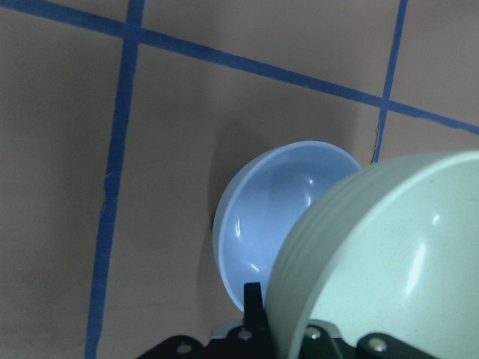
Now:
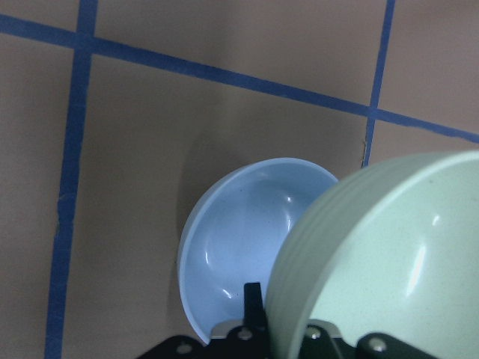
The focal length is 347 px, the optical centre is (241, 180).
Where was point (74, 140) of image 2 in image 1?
[121, 122]
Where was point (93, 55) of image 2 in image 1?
[140, 44]
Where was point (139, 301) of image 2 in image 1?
[173, 273]
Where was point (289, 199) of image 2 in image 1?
[310, 181]
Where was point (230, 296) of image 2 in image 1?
[258, 269]
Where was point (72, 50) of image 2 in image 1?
[121, 39]
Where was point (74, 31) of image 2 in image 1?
[124, 21]
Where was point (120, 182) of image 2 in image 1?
[159, 162]
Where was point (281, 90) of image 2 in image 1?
[304, 81]
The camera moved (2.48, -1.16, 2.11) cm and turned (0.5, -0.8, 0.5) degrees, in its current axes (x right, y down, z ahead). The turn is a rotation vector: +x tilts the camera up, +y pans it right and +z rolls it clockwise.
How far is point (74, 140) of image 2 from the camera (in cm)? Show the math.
Same point in image 1: (121, 122)
Lens distortion: small
Without the rotation = (121, 122) rotated by (-0.5, 0.8, -0.5) degrees = (126, 126)
Parallax in x = 126 - 74 = 52 px
Pixels from centre = 126 - 241 = -115 px
Depth = (focal length * move right - pixels from centre * move ahead) / parallax = (347 * 2.48 - (-115) * 2.11) / 52 = (860.56 - (-242.65)) / 52 = 1103.21 / 52 = 21.2 cm
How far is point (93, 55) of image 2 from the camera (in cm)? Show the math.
Same point in image 1: (140, 44)
Lens distortion: small
Without the rotation = (140, 44) rotated by (-0.5, 0.8, -0.5) degrees = (144, 49)
Parallax in x = 144 - 93 = 51 px
Pixels from centre = 144 - 241 = -97 px
Depth = (focal length * move right - pixels from centre * move ahead) / parallax = (347 * 2.48 - (-97) * 2.11) / 51 = (860.56 - (-204.67)) / 51 = 1065.23 / 51 = 20.9 cm
